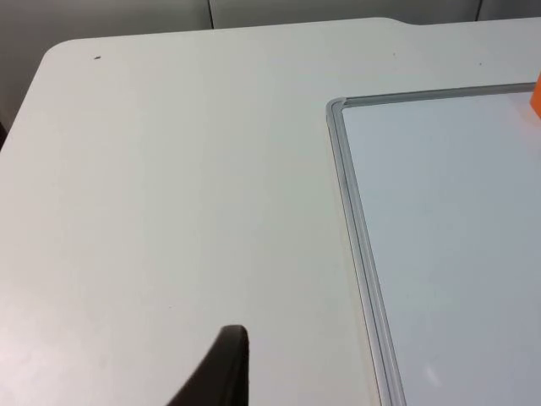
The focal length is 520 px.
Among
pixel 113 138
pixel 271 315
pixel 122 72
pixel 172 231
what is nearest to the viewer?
pixel 271 315

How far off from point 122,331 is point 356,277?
0.202 meters

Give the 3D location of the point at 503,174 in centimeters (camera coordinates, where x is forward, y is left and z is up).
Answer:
(51.8, -22.8, 3.7)

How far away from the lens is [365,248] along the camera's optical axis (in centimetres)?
46.8

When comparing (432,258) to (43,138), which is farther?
(43,138)

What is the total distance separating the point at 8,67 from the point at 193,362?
65.3cm

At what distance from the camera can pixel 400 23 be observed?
727 millimetres

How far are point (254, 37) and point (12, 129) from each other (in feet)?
1.100

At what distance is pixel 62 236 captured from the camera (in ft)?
1.647

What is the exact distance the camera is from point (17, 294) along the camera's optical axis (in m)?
0.461

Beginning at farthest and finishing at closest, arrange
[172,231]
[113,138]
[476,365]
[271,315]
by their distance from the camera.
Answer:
[113,138], [172,231], [271,315], [476,365]

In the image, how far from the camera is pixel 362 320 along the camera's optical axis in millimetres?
423

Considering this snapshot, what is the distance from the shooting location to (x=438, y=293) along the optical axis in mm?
433

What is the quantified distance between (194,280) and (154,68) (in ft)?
1.147

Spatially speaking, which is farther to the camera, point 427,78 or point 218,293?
point 427,78

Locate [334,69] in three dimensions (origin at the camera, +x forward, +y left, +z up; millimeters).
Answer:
(661, -77, 181)

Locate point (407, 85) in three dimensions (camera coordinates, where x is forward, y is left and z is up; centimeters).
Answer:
(63.0, -16.1, 15.4)

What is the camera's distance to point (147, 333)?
42.8 centimetres

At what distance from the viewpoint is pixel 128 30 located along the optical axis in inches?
31.40

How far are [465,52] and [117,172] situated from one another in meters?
0.459

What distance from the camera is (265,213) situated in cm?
50.6

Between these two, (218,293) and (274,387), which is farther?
(218,293)

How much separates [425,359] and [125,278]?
262 mm
